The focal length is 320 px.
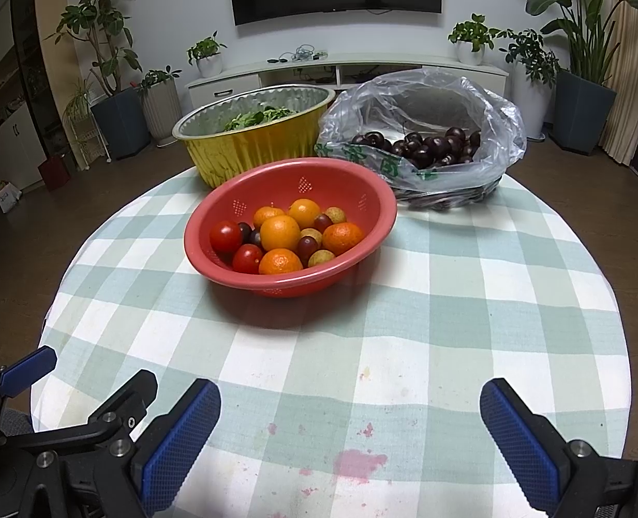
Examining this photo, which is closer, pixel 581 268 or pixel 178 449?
pixel 178 449

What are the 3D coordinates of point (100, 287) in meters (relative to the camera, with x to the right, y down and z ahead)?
(-0.276, 0.027, 0.328)

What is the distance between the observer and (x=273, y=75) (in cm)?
182.3

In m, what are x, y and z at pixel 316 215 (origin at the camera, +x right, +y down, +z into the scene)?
(-0.002, -0.044, 0.321)

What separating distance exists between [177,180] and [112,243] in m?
0.163

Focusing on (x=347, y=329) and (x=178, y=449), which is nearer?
(x=178, y=449)

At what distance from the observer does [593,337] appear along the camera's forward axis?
0.661 ft

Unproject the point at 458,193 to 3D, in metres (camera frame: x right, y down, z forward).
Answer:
(0.154, -0.076, 0.325)

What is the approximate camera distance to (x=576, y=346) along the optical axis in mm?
200

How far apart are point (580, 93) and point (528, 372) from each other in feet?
6.617

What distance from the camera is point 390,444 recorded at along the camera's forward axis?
17.6cm

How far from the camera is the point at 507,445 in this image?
0.068m

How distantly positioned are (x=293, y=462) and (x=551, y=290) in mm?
277

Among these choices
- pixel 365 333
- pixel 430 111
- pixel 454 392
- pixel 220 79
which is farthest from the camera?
pixel 220 79

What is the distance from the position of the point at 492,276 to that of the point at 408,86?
0.882 ft

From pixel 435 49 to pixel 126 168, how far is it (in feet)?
7.493

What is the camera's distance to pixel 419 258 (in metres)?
0.299

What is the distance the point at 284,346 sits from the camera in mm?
244

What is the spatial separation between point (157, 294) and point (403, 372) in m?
0.255

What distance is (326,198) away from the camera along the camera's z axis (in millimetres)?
354

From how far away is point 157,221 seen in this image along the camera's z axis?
0.413 meters

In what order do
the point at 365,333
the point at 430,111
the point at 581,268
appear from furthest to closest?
1. the point at 430,111
2. the point at 581,268
3. the point at 365,333

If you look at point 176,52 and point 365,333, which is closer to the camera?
point 365,333
